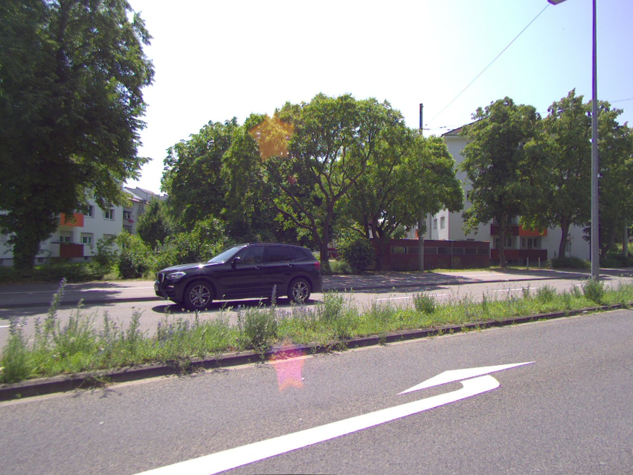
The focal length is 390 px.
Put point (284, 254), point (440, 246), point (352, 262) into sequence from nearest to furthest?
1. point (284, 254)
2. point (352, 262)
3. point (440, 246)

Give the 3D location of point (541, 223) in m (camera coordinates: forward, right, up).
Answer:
(37.53, 20.96, 1.22)

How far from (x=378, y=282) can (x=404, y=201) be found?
11351 mm

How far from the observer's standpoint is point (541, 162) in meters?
28.0

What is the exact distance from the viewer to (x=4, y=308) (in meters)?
8.73

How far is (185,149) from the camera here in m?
31.0

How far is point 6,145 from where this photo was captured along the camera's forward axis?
12937 mm

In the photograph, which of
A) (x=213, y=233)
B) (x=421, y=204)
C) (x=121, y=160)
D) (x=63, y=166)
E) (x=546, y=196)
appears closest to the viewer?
(x=63, y=166)

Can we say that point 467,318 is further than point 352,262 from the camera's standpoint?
No

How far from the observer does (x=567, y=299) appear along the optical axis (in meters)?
10.0

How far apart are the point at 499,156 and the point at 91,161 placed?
2725 cm

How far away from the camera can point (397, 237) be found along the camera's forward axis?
24000 mm

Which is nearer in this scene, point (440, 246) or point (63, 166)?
point (63, 166)

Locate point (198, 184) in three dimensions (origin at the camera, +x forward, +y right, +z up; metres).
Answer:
(31.04, -9.59, 4.12)

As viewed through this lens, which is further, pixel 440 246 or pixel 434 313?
pixel 440 246

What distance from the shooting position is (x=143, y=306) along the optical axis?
371 inches

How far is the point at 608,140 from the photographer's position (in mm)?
33702

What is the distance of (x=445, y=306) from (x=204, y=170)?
3160 centimetres

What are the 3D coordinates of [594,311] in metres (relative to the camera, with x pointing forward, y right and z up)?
(9.46, 6.48, -1.66)

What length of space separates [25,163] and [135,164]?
390cm

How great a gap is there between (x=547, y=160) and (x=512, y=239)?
19.3 meters

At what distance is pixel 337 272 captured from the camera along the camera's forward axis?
11.7 meters

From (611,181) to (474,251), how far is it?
41.4 ft
